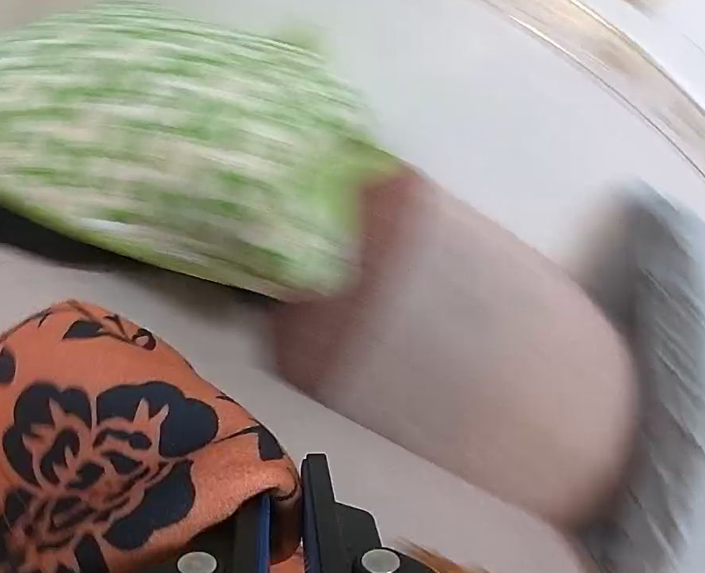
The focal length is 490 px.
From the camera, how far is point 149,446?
9.9 cm

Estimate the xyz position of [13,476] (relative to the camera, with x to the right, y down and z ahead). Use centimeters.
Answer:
(-8.4, 4.6, 9.4)

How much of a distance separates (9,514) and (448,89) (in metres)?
0.820

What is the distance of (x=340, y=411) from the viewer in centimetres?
51.0

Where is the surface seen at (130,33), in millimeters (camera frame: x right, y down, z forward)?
(-219, -276, 432)

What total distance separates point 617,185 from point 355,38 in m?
0.517

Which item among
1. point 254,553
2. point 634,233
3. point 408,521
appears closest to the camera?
point 254,553

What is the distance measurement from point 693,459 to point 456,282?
1.279 feet

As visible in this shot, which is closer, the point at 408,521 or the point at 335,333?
the point at 408,521

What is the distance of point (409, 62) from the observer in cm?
76.1

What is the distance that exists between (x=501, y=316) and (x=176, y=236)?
0.398m

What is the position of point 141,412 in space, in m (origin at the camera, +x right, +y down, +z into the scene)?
(-0.049, 0.029, 0.104)

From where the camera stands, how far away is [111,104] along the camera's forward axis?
14.69 inches

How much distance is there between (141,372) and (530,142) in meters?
0.804

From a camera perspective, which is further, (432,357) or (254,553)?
(432,357)

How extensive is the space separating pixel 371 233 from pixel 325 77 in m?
0.209

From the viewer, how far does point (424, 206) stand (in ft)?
2.035

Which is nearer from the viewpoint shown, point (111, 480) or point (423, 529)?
point (111, 480)

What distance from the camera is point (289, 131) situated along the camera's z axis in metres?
0.415

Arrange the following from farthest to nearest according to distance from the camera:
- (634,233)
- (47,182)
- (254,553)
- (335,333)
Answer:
(634,233) > (335,333) > (47,182) > (254,553)

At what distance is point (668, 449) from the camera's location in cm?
49.4

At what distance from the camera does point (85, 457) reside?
0.316ft

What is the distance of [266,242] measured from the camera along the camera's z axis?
39.1cm
